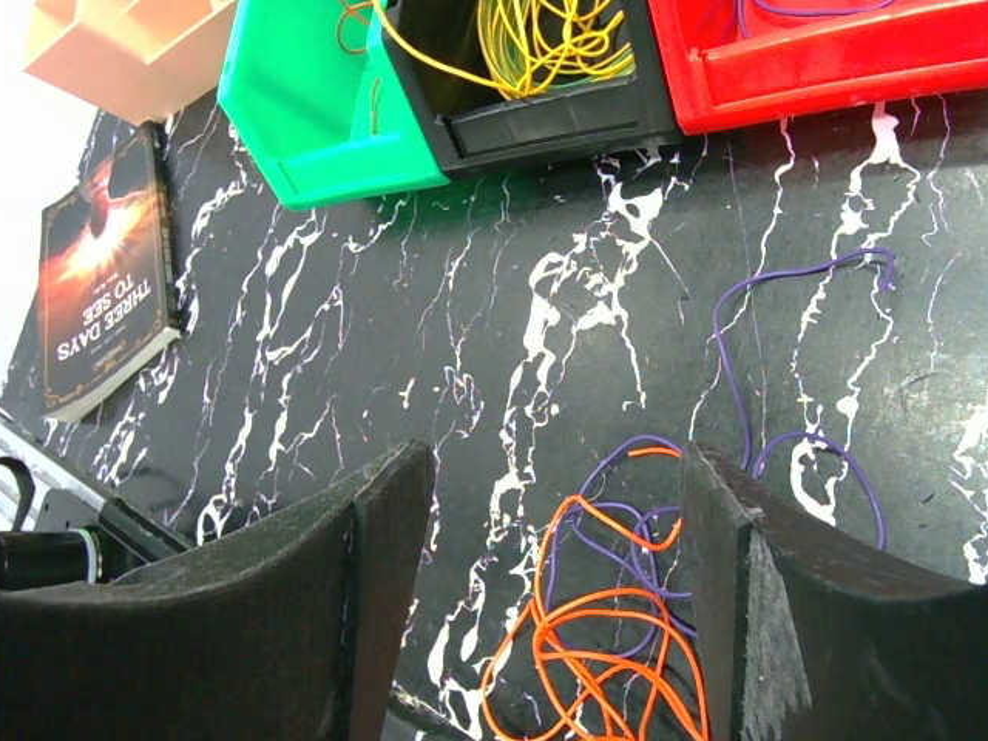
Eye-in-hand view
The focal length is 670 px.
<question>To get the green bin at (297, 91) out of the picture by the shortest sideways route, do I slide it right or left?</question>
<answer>left</answer>
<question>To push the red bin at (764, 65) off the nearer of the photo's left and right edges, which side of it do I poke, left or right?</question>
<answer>left</answer>
